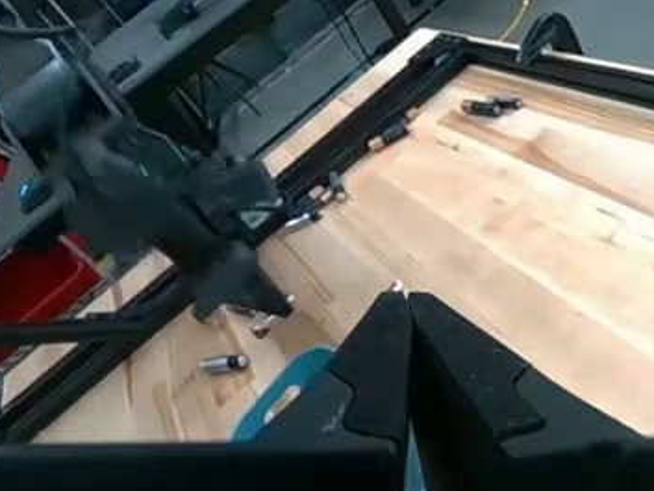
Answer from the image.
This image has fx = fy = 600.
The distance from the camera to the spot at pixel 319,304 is 0.569 meters.
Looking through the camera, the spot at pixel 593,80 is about 0.543 meters away.
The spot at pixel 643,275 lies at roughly 0.392 meters from the camera.
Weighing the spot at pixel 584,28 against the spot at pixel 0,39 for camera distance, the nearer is the spot at pixel 0,39.
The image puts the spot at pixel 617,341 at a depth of 0.372 meters.
